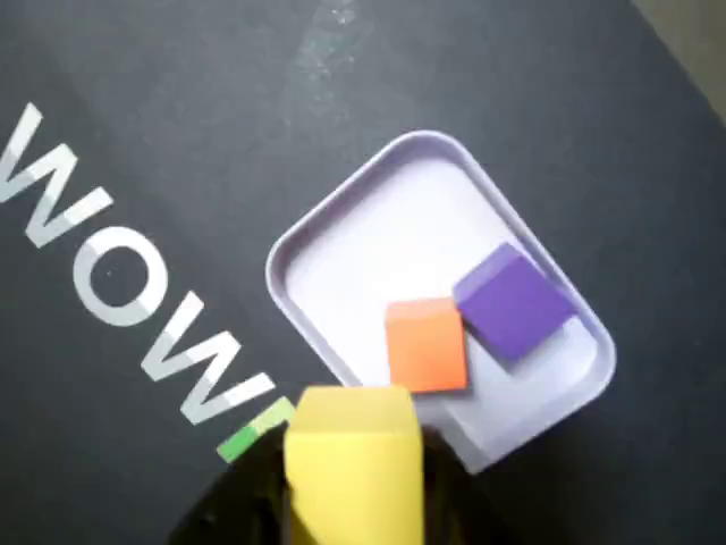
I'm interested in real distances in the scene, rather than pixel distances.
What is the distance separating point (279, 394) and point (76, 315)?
0.309 ft

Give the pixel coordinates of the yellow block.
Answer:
[352, 461]

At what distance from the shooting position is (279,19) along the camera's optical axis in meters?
0.146

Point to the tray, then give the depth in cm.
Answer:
(328,227), 15.2 cm

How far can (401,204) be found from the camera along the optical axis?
5.84 inches

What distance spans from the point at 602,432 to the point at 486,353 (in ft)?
0.188

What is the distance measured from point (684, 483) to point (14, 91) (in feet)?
1.048

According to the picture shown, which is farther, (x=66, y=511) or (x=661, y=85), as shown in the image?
(x=66, y=511)

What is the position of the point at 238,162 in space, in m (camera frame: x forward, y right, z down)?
(0.155, -0.048, -0.045)

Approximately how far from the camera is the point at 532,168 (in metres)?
0.146

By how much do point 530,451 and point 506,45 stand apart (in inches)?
6.10

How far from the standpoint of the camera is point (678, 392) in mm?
152

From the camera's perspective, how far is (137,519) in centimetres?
18.7

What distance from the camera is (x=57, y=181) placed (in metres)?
0.165

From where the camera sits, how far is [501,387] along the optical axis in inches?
6.15

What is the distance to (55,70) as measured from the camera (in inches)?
6.18

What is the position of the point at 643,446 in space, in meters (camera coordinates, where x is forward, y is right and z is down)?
(0.157, 0.113, 0.068)
